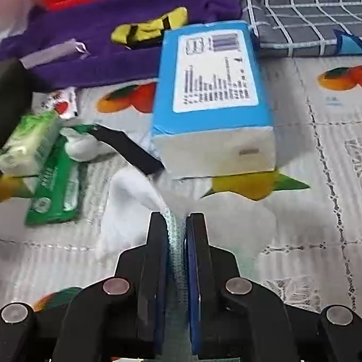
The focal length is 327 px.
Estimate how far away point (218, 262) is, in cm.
8.8
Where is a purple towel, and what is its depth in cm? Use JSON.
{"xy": [107, 13], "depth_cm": 52.1}
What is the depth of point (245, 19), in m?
0.387
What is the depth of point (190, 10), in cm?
48.0
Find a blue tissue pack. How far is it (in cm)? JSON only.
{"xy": [213, 108], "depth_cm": 23.8}
